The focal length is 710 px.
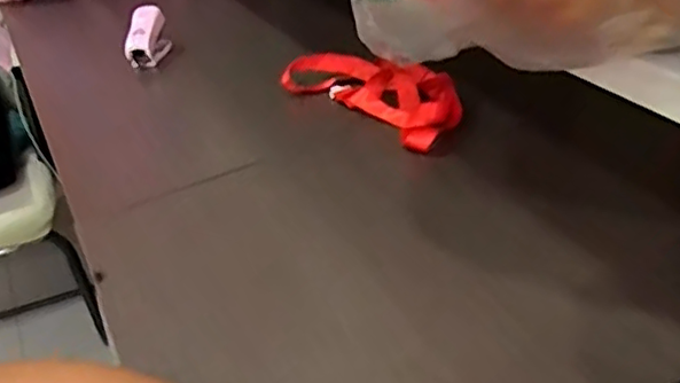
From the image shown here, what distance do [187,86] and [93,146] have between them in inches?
4.36

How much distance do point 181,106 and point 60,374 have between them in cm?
47.6

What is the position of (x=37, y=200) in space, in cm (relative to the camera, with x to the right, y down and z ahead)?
(-56.3, 1.6, 130.6)

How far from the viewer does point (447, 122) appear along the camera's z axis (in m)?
0.491

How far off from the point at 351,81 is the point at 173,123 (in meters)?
0.240

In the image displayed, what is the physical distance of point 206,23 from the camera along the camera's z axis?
76.8 centimetres

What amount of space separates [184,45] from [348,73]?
0.674 ft

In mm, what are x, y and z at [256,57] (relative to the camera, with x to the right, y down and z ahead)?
(-94, -150, 800)

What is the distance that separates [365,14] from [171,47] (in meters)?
0.468

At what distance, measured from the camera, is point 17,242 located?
4.354 ft

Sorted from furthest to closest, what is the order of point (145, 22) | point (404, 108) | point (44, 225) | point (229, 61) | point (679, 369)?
point (44, 225) → point (229, 61) → point (145, 22) → point (404, 108) → point (679, 369)

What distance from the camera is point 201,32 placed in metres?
0.746

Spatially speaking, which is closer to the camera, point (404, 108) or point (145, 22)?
point (404, 108)

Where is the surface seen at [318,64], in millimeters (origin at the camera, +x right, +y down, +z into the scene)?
(-18, -101, 566)

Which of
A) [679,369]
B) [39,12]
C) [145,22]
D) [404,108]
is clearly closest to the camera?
[679,369]

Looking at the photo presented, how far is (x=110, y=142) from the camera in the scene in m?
0.698

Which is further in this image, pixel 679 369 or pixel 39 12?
pixel 39 12

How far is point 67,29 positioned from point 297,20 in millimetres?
303

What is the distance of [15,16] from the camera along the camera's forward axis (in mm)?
929

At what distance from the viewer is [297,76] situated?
1.842 ft

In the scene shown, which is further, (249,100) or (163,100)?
(249,100)

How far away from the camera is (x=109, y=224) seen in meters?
0.467

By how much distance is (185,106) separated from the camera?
0.716 metres
